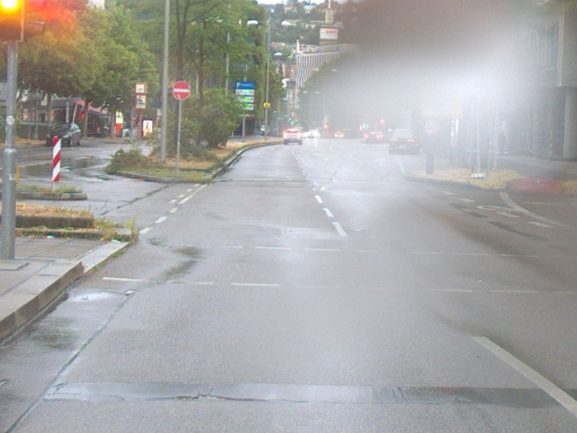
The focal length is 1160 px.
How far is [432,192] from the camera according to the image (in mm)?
34067

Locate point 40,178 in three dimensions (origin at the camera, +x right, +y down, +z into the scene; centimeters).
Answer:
(-586, -87, 2760)

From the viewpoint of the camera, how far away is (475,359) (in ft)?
27.8

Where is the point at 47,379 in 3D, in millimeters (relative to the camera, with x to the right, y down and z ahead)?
(-1551, 998, 7612)

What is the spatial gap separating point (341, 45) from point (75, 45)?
137 ft

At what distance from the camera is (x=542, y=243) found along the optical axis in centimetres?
1859

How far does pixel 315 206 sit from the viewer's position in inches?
1046

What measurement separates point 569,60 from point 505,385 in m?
60.5

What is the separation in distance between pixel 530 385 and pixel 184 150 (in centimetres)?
4113

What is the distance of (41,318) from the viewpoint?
10218mm

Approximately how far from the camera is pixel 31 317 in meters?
9.80

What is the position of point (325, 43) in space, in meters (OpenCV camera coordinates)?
(1.35, -5.94, 41.58)

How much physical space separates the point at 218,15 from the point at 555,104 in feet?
96.0

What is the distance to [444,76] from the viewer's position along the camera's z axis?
41.6 meters

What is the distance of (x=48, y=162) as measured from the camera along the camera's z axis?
27.5 meters

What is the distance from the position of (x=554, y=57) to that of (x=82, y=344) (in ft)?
202

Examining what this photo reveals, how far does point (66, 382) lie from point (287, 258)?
7.90 metres

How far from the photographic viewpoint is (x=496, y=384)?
7695 millimetres
